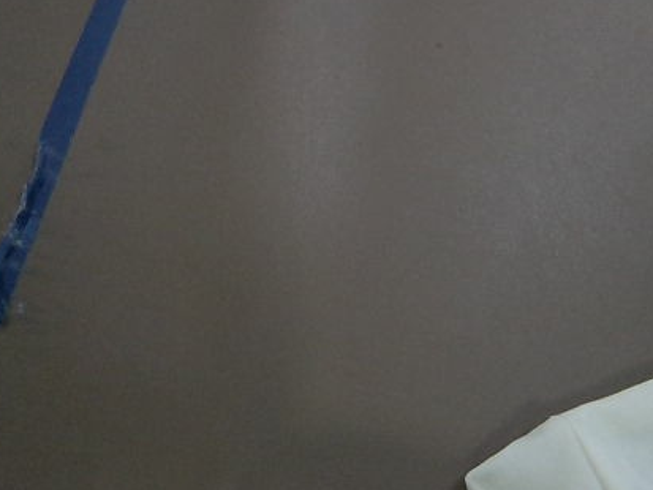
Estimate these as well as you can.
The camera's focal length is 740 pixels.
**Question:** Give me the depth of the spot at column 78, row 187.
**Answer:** The camera is 23.3 centimeters from the spot at column 78, row 187.

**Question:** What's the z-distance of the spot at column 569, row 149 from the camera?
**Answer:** About 27.4 centimeters.

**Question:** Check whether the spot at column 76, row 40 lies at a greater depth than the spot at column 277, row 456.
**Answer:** Yep

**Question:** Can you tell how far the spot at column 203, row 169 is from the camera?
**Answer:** That's 24.3 centimeters.

